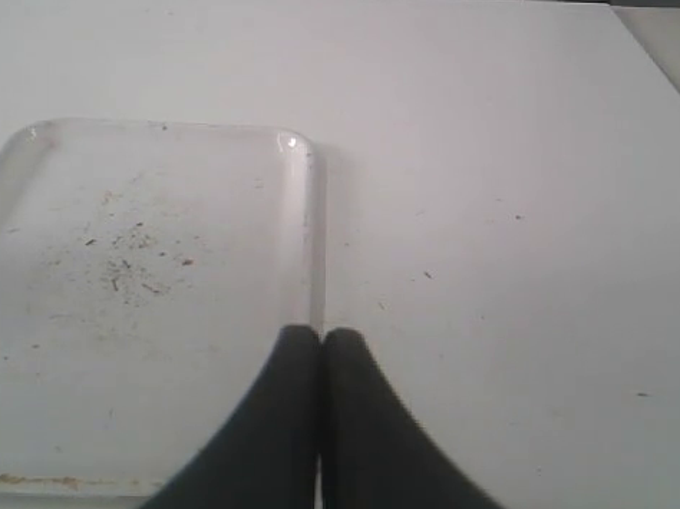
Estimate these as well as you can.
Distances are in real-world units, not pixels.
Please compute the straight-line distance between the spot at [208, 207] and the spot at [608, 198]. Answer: Around 24.4 centimeters.
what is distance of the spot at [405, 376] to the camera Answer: Looks like 32.7 centimeters.
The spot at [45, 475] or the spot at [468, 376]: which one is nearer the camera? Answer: It's the spot at [45, 475].
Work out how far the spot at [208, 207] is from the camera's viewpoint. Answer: Depth: 41.3 centimeters.
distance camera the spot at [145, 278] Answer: The spot at [145, 278] sits about 36.5 centimeters away.
